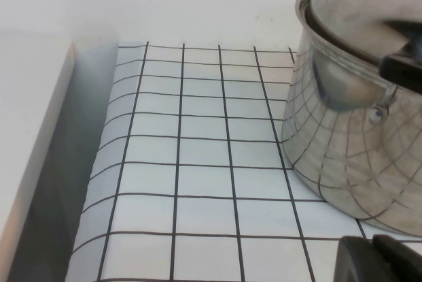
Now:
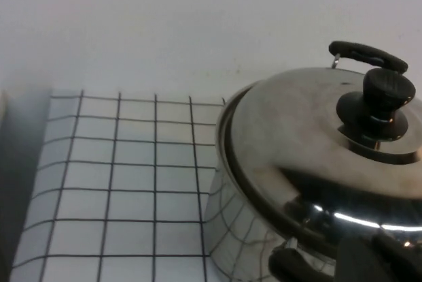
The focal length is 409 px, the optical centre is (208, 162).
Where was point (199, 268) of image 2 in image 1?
[281, 179]
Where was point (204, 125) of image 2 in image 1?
[271, 68]
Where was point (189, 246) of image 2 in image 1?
[267, 160]
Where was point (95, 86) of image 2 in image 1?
[160, 35]
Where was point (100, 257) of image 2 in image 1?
[177, 165]
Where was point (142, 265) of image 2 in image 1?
[220, 173]
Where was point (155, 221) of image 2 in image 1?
[228, 139]
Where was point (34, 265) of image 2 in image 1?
[111, 171]
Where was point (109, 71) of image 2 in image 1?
[175, 18]
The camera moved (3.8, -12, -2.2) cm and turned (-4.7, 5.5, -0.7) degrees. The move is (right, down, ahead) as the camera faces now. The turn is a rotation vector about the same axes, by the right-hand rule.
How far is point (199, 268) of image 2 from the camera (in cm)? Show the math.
Same point in image 1: (281, 179)
Lens distortion: small
With the camera's turn undone = (281, 179) rotated by (4.7, -5.5, 0.7) degrees = (241, 146)
Parallax in y = 146 - 268 = -122 px
Pixels from centre = 146 - 162 = -16 px
Depth = (focal length * move down - pixels from centre * move ahead) / parallax = (409 * (-12) - (-16) * (-2.2)) / (-122) = (-4908 - 35.2) / (-122) = -4943.2 / (-122) = 40.5 cm
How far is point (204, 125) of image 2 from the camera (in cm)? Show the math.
Same point in image 1: (271, 68)
Lens distortion: small
With the camera's turn undone = (271, 68) rotated by (4.7, -5.5, 0.7) degrees = (234, 34)
Parallax in y = 34 - 125 = -91 px
Pixels from centre = 34 - 162 = -128 px
Depth = (focal length * move down - pixels from centre * move ahead) / parallax = (409 * (-12) - (-128) * (-2.2)) / (-91) = (-4908 - 281.6) / (-91) = -5189.6 / (-91) = 57.0 cm
